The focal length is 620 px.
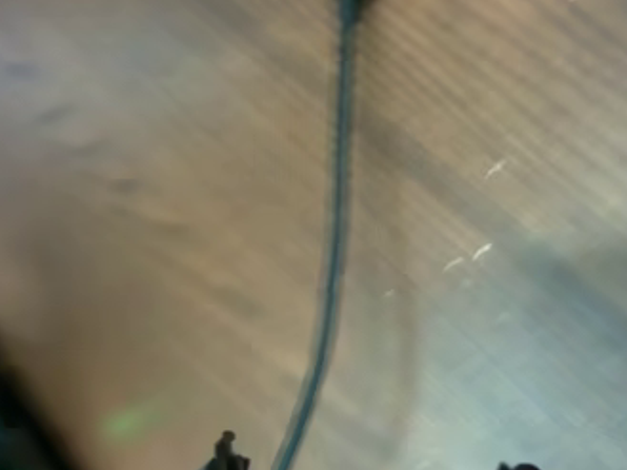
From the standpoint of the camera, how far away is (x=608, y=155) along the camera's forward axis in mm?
139

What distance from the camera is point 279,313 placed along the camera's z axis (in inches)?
9.07

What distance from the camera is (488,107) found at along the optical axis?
158 millimetres

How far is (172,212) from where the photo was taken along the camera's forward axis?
263 millimetres

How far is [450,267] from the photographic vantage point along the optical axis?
0.175m

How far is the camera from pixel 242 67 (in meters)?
0.217

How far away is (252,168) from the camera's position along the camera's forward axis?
0.224m

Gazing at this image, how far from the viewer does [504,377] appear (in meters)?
0.170

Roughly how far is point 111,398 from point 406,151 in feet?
0.766

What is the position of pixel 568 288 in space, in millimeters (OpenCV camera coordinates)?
(65, 14, 151)

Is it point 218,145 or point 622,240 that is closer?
point 622,240

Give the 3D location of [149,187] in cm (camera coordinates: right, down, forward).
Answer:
(-6.7, -2.0, 27.0)

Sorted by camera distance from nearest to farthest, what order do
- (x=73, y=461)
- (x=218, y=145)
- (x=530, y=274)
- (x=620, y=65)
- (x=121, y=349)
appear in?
(x=620, y=65) < (x=530, y=274) < (x=218, y=145) < (x=121, y=349) < (x=73, y=461)

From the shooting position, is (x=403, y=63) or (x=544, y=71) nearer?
(x=544, y=71)

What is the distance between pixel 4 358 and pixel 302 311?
28.5 centimetres

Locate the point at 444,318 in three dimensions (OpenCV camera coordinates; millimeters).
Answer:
(39, 25, 180)

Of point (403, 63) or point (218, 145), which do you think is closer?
point (403, 63)

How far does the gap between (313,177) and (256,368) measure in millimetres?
86

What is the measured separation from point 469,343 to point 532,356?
0.064ft

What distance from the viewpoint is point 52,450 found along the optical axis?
0.380 m

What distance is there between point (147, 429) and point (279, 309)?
5.20 inches

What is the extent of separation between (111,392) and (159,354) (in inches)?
2.32

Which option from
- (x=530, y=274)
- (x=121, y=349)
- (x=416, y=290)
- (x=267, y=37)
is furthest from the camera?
(x=121, y=349)
